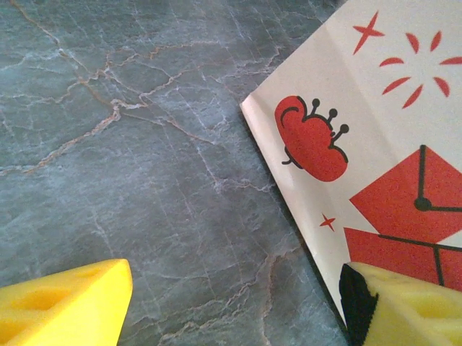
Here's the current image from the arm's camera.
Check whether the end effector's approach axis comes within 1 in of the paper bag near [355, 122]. No.
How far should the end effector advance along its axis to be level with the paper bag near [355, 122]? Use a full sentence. To be level with the paper bag near [355, 122], the gripper must still advance 1.3 in.
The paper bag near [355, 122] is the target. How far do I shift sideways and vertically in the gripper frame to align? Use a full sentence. To center the paper bag near [355, 122] on the tool axis, the gripper moves 1.8 in to the right and 1.7 in up.
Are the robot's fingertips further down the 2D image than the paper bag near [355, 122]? Yes.
